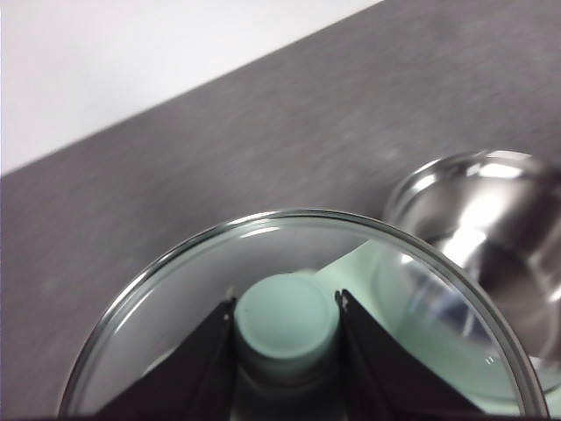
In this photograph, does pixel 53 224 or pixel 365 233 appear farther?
pixel 53 224

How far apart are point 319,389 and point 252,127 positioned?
1.503 feet

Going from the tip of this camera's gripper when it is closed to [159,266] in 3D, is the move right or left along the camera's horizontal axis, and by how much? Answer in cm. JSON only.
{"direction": "left", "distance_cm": 5.7}

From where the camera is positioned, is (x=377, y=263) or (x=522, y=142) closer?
(x=377, y=263)

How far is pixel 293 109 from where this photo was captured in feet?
1.807

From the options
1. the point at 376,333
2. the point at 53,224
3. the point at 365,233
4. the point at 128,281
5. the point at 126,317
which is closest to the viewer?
the point at 376,333

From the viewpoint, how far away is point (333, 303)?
10.6 centimetres

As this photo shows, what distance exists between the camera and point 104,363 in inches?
6.02

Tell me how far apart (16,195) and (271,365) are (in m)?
0.505

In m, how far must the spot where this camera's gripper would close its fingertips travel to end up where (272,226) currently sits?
0.068

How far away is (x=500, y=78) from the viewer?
56.3 cm

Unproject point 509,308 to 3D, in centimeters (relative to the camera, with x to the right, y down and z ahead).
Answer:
(17.9, 7.8, 32.3)

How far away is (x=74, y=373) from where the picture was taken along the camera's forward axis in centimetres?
14.6

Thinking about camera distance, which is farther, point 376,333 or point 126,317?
point 126,317

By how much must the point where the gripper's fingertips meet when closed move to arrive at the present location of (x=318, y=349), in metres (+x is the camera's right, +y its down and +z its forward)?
(0.007, 0.005, -0.022)

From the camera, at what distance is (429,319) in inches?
6.57

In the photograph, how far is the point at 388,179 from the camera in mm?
470

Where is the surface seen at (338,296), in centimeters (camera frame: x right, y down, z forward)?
(1.5, 2.4, 11.3)

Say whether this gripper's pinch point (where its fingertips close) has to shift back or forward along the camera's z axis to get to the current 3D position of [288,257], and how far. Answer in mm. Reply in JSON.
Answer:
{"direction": "forward", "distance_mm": 59}

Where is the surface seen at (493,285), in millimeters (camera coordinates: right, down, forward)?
(170, 61, 330)

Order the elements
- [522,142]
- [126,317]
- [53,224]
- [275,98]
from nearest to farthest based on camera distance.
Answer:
[126,317], [53,224], [522,142], [275,98]

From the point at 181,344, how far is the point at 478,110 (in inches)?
21.41

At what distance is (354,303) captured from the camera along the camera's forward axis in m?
0.108

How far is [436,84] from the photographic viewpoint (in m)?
0.565

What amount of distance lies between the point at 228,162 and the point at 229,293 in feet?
1.117

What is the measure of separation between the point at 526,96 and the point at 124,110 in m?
0.544

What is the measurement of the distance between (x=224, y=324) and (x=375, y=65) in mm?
578
